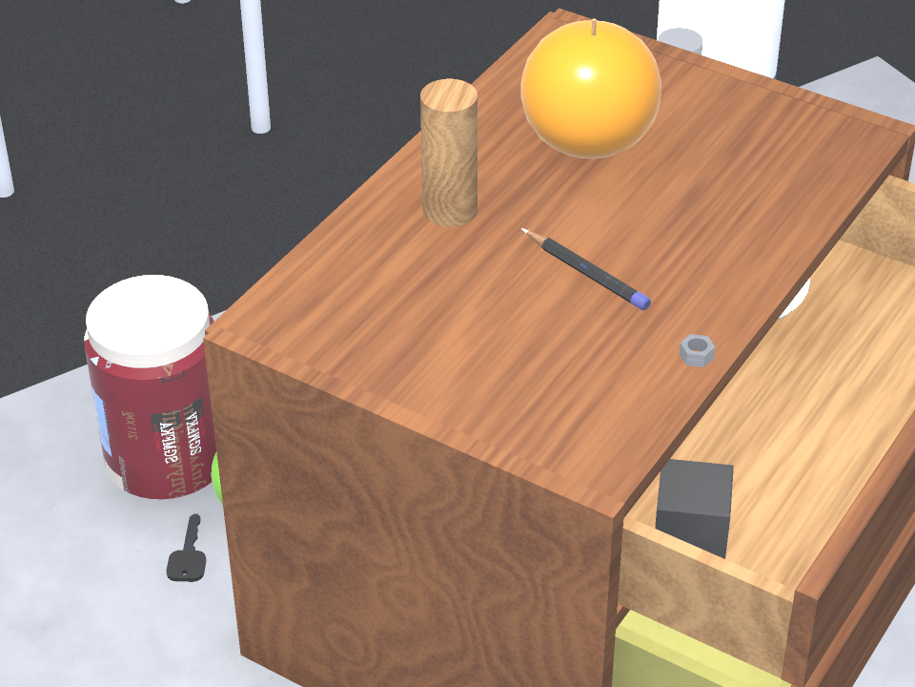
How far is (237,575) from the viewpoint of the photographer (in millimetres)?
1217

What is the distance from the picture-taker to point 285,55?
3103mm

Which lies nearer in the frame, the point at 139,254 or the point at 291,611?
the point at 291,611

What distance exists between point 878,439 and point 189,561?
1.496 feet

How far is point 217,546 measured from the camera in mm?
1338

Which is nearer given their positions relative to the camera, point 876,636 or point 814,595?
point 814,595

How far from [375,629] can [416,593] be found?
2.24 inches

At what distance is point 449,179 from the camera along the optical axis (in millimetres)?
1142

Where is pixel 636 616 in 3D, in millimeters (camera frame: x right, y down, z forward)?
(102, 156, 1163)

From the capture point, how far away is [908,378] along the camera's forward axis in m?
1.187

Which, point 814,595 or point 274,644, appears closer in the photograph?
point 814,595

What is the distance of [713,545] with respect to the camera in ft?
3.510

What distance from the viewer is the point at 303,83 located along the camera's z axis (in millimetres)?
3048

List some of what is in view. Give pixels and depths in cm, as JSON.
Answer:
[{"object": "jar", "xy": [152, 385], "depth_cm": 129.3}, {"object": "nut", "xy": [700, 345], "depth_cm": 108.2}]

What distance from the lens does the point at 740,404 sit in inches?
46.12

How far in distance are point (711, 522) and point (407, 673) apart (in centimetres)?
22.2

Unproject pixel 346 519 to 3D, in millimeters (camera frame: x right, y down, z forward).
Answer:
(-61, 97, 1119)

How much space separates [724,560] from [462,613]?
170 mm
